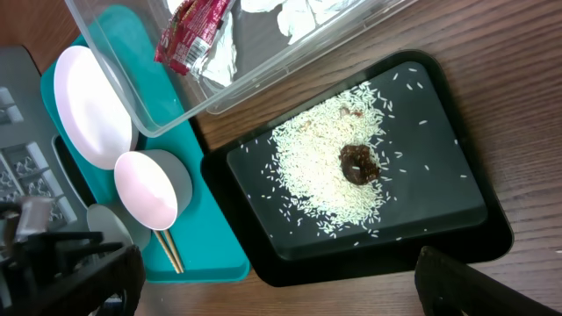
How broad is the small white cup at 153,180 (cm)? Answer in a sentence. The real-world width of the small white cup at 153,180 is close to 12 centimeters.
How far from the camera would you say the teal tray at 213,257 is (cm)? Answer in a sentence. The camera sees the teal tray at 213,257 at a depth of 45 centimeters.
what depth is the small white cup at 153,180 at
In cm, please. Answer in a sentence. The z-distance from the camera to the small white cup at 153,180 is 42 centimeters.
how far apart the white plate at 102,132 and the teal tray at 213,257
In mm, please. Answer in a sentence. Taking depth into account, the white plate at 102,132 and the teal tray at 213,257 are 272 millimeters apart.
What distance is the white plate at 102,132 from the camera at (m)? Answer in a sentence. From the viewpoint of this photo, the white plate at 102,132 is 0.46 meters away.
